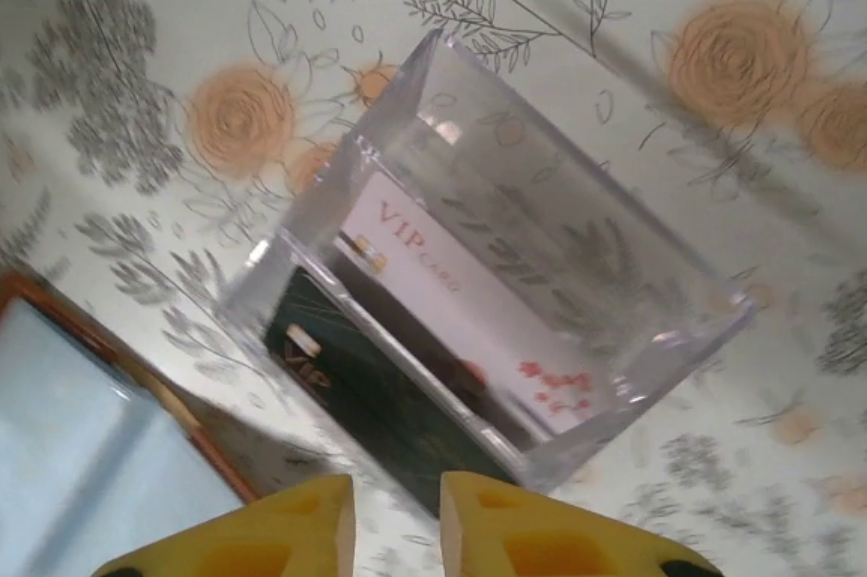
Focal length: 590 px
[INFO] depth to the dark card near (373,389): 17.4 centimetres
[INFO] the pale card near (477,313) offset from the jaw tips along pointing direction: 6.8 centimetres
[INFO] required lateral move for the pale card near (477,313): right
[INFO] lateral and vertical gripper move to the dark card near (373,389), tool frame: left 0.6 centimetres, down 3.2 centimetres
